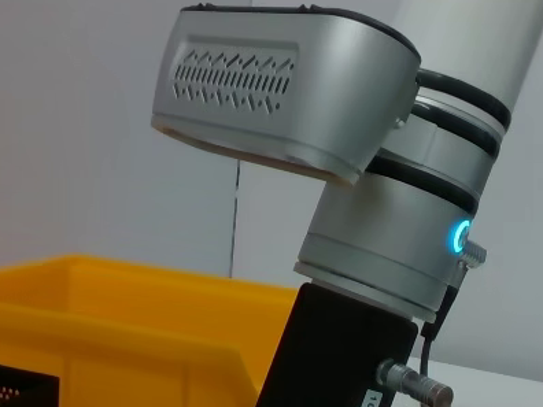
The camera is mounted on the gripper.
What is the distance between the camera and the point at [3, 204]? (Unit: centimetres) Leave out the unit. 58.3
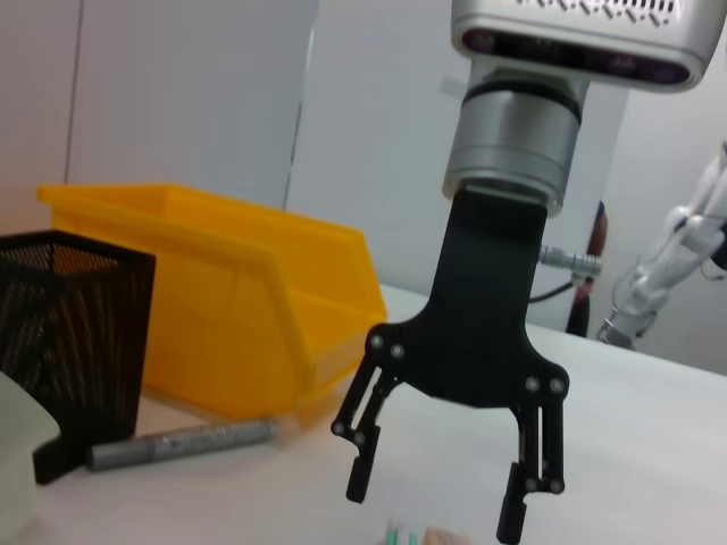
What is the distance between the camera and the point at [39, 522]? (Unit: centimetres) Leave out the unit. 32.0
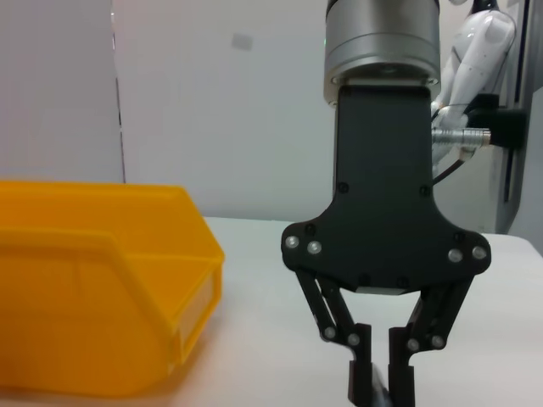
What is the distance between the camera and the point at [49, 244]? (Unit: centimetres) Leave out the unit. 30.7
